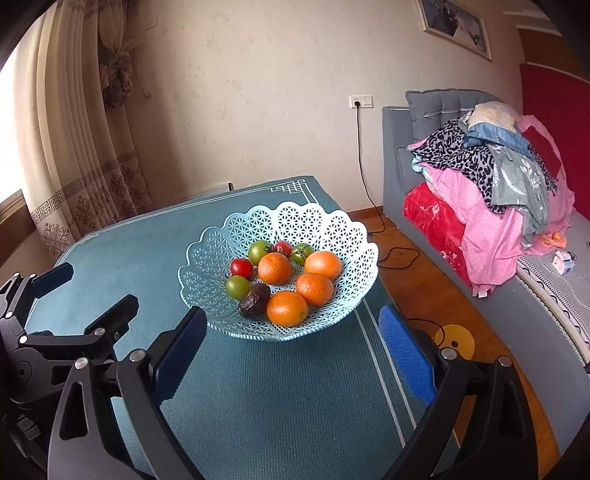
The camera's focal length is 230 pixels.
Prompt: Is the gap between the camera and pixel (177, 319) smaller than 10cm? Answer yes or no.
Response: no

Prompt: Could you check if pixel (332, 216) is closer to the camera than 57cm? Answer yes or no.
Response: yes

Prompt: Need depth of pixel (254, 322) from the camera. I need it in cm. No need to be exact. Leave out the unit.
Response: 22

Prompt: Of pixel (154, 118) and pixel (352, 134), which lies nearer to the camera?
Response: pixel (154, 118)

Prompt: the depth at pixel (376, 110) in cm? No need to be exact. Leave out the unit.
Response: 132

Prompt: Give me the depth of pixel (333, 149). I need it in cm. No need to be exact. Leave out the unit.
Response: 143

Prompt: Distance from pixel (352, 134) to pixel (376, 110) in cm? No need to be exact. Leave out the unit.
Response: 27

